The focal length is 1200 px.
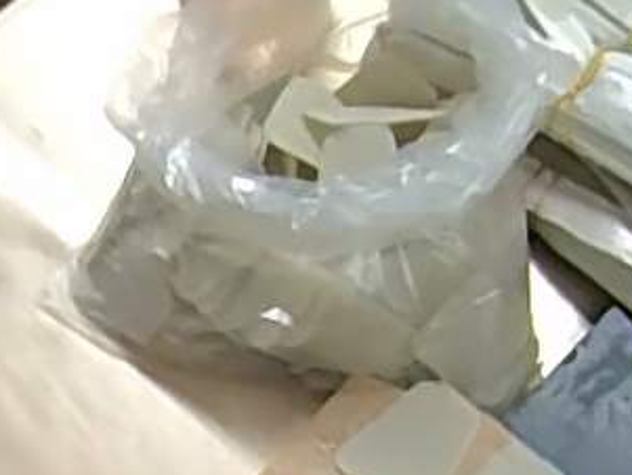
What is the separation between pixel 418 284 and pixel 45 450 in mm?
171

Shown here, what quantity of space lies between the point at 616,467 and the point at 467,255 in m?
0.099

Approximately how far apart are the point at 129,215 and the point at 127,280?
0.027m

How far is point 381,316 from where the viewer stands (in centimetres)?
42.8

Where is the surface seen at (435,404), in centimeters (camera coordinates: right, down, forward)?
(4.4, 6.2, 44.0)

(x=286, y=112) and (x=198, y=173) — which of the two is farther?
(x=286, y=112)

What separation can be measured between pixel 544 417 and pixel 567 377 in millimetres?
18

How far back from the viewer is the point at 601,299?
1.527 feet

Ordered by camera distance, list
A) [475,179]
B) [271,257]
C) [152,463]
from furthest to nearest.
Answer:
[152,463]
[271,257]
[475,179]

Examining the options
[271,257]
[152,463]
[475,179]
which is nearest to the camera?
[475,179]

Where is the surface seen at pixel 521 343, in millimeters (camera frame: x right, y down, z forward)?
(79, 41, 454)

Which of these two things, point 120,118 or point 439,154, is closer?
point 439,154

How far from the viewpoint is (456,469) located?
1.420 ft

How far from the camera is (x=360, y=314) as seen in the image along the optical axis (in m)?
0.427

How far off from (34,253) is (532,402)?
216mm

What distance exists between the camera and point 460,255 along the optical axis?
1.374 ft

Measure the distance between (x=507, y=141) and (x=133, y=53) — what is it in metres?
0.150

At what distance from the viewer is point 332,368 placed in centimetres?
44.6

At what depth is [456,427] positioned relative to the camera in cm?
43.7

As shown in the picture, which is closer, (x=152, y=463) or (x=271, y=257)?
(x=271, y=257)

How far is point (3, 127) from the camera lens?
1.768 feet

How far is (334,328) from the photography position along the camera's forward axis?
1.412 feet

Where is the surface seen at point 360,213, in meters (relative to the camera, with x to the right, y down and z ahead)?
(0.014, -0.008, 0.380)
